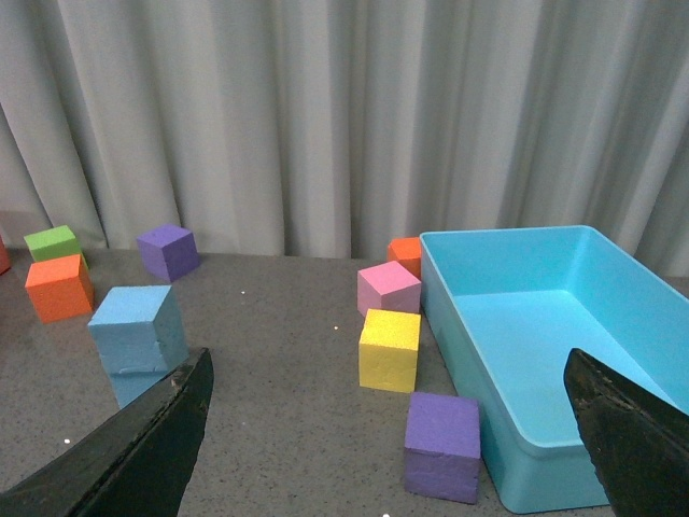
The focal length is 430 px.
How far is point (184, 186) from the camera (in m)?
0.686
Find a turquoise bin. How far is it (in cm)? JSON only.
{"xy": [512, 298], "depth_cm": 59.3}
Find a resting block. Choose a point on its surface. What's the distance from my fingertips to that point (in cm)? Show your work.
Where the fingertips would meet: at (378, 360), depth ≈ 10.0 cm
Resting block: at (168, 252), depth ≈ 62.5 cm
Ahead = object depth - fingertip depth = 62.5 - 10.0 = 52.5 cm
Right of the fingertips ≈ -26.6 cm
Down from the fingertips ≈ -3.9 cm
Total distance = √(ahead² + right² + down²) = √(52.5² + (-26.6)² + (-3.9)²) = 59.0 cm
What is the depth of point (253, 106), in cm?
58.9
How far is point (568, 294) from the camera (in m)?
0.600
